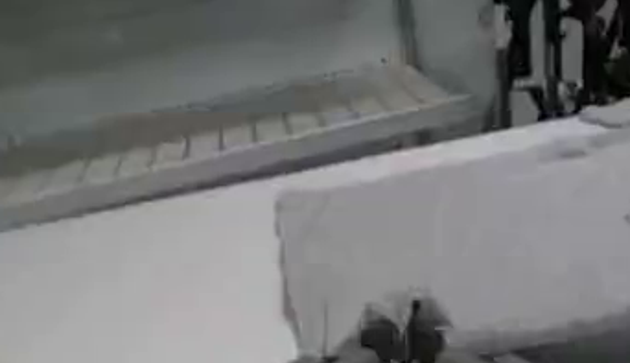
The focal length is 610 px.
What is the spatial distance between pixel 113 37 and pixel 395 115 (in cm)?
62.7

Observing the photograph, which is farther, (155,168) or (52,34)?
(52,34)

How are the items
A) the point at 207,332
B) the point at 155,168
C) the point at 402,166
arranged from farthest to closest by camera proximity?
the point at 155,168 → the point at 402,166 → the point at 207,332

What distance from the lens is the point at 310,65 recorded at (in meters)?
1.348

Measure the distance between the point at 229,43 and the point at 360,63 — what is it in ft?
0.944

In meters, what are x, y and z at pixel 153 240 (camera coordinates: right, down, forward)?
(-0.147, 0.055, 0.574)

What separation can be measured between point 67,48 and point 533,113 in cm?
96.7

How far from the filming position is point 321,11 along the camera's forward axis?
1.311 m

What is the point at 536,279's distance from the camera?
0.391 metres

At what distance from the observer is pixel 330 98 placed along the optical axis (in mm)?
1197

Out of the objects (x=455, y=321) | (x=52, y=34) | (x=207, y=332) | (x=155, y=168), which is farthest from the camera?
(x=52, y=34)

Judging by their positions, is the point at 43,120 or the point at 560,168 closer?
the point at 560,168

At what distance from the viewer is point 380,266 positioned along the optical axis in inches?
17.66

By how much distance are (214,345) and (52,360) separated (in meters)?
0.114

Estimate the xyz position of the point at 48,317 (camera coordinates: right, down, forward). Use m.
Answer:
(-0.201, 0.104, 0.476)

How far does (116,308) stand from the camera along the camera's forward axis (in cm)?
47.0

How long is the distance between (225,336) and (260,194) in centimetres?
24.1

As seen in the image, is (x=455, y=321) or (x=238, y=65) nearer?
(x=455, y=321)

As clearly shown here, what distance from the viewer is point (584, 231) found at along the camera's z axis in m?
0.435

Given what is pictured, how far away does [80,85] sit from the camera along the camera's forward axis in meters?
1.290

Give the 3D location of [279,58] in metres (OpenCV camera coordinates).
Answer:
(-0.074, -0.266, 1.330)

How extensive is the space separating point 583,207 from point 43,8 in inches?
44.41

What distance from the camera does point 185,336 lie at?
41.7cm
